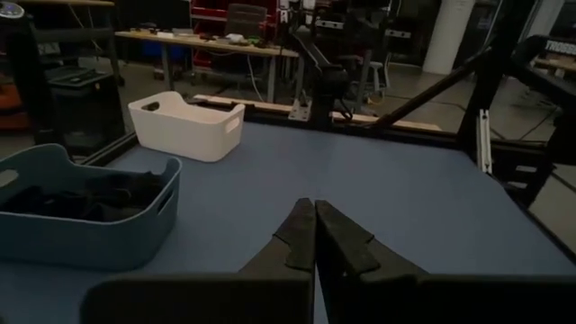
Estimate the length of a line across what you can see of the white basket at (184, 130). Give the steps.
True span: about 20.7 cm
Edges: (131, 115), (241, 136)
Span in the image = sqrt((241 - 131)^2 + (136 - 115)^2) = 112 px
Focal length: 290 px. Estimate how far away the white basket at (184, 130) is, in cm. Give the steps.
Depth = focal length * true span / span in the image = 290 * 20.7 / 112 = 53.6 cm
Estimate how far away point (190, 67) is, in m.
3.938
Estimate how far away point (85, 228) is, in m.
0.273
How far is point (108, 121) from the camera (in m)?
2.273
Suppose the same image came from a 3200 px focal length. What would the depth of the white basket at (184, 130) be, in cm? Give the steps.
Depth = focal length * true span / span in the image = 3200 * 20.7 / 112 = 591.4 cm
